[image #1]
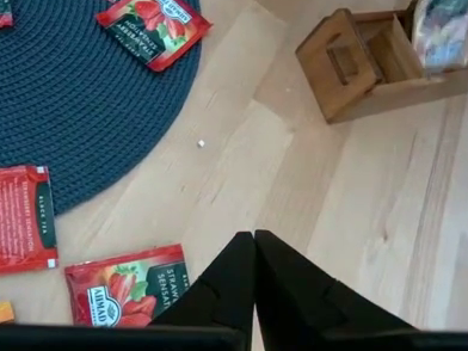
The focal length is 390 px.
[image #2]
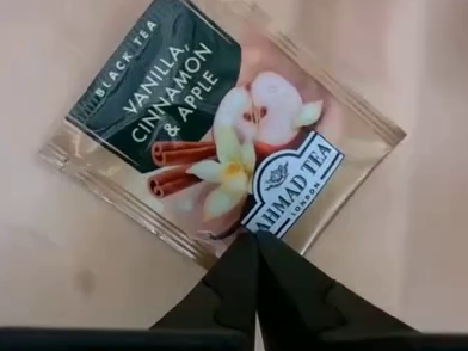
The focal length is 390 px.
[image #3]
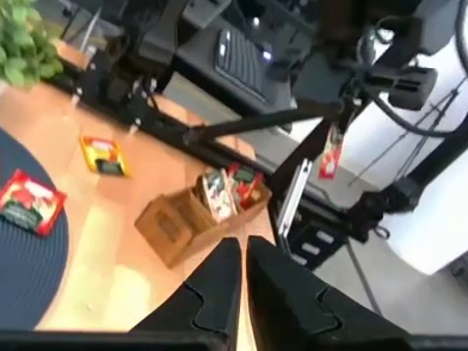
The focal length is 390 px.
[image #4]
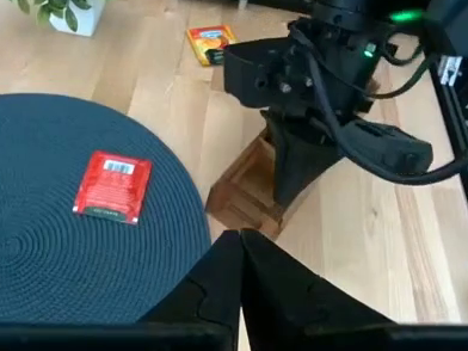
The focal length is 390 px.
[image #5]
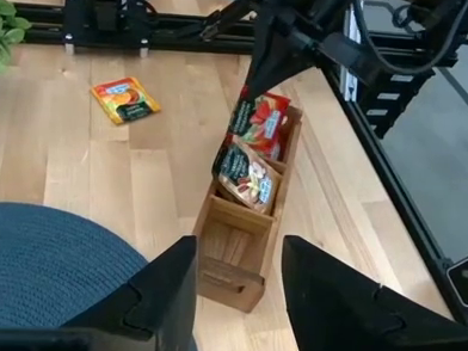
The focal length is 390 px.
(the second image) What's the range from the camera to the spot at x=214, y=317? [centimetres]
6.1 centimeters
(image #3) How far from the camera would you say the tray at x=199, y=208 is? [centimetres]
55.3 centimeters
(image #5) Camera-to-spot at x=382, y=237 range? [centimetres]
48.1 centimeters
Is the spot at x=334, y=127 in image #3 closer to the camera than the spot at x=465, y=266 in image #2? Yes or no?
no
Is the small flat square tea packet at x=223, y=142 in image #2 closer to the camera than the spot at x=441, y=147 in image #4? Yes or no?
yes
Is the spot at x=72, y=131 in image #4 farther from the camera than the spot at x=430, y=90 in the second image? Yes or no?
yes
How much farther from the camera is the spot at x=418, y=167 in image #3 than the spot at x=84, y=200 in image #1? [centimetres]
60.3 centimeters
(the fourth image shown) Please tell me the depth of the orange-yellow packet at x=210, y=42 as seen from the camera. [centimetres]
54.9 centimeters
